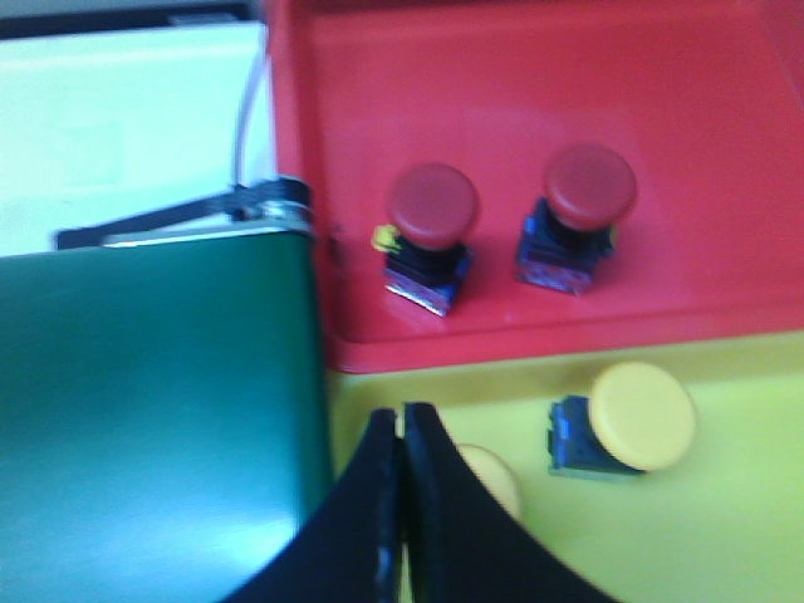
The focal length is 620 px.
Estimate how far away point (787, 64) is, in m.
0.38
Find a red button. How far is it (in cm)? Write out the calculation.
Location: (591, 182)
Endpoints: (546, 195), (635, 178)
Apparent size = √((635 - 546)² + (195 - 178)²) = 91 px
True size ≈ 3.7 cm
Depth = focal length × true size / apparent size = 620 × 3.7 / 91 = 25.2 cm
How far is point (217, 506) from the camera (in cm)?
21.1
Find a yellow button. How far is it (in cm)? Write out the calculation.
Location: (641, 407)
Endpoints: (606, 449), (676, 379)
Apparent size = √((676 - 606)² + (449 - 379)²) = 99 px
True size ≈ 3.6 cm
Depth = focal length × true size / apparent size = 620 × 3.6 / 99 = 22.5 cm
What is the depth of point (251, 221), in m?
0.25
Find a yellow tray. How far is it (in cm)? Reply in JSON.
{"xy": [705, 530], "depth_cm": 27.7}
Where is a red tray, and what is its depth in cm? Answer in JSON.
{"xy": [687, 87], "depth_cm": 37.7}
